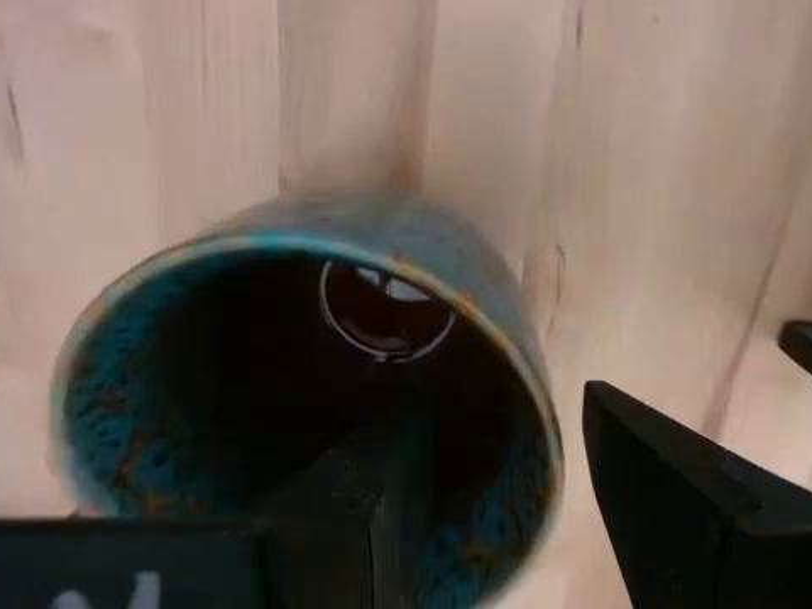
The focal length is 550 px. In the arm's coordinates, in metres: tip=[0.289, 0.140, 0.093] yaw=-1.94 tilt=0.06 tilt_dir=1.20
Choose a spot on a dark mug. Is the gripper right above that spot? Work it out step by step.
Dark mug: at (307, 398)
Spot straight below the gripper: (517, 401)
Gap right in the picture ≈ -0.069 m
Gap up in the picture ≈ -0.040 m
Picture right, in the arm's axes = (cos(yaw), sin(yaw)) = (cos(-1.94), sin(-1.94)) = (-0.361, -0.933)
Picture up, in the arm's axes = (-sin(yaw), cos(yaw)) = (0.933, -0.361)
Move = gap right · picture right + gap up · picture up = -0.069 · (-0.361, -0.933) + (-0.040) · (0.933, -0.361) = (-0.012, 0.079) m
Goal = tip + move = (0.289, 0.140) + (-0.012, 0.079) = (0.277, 0.219) m
Distance to move = √((-0.012)² + 0.079²) = 0.080 m
Lined up (within 0.02 m)? 0.080 ≥ 0.02, so no
